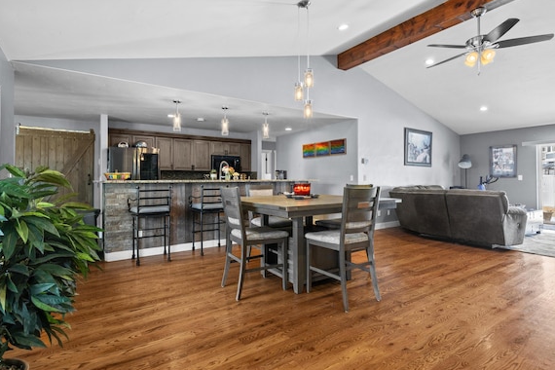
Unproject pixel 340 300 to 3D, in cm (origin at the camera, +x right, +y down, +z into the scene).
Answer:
(54, 98, 265)

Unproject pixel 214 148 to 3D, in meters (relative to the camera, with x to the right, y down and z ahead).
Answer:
(-1.53, -0.89, 7.71)

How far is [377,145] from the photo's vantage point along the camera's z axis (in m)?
6.53

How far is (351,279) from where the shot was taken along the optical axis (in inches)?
125

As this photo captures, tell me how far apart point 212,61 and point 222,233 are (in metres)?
2.54

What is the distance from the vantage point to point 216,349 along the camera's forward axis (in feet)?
6.27

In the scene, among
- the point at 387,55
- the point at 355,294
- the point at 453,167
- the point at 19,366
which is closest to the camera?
the point at 19,366

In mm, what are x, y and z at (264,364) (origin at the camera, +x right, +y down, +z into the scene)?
(-73, 1006, 1743)

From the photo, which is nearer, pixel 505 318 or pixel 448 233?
pixel 505 318

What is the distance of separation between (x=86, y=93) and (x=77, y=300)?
9.86 feet

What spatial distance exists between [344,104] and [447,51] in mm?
1869

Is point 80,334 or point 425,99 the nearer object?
point 80,334

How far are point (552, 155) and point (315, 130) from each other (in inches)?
218

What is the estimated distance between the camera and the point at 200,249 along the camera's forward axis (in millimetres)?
4675

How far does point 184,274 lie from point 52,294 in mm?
2440

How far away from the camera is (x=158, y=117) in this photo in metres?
6.12

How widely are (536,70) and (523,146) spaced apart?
9.43 ft

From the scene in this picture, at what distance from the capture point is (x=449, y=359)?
1759mm

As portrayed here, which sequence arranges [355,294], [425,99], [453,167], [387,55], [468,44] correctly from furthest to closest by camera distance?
[453,167]
[425,99]
[387,55]
[468,44]
[355,294]

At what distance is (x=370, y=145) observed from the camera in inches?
252

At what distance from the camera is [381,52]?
5041mm

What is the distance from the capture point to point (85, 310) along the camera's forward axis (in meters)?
2.50

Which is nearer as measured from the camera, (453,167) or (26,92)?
(26,92)
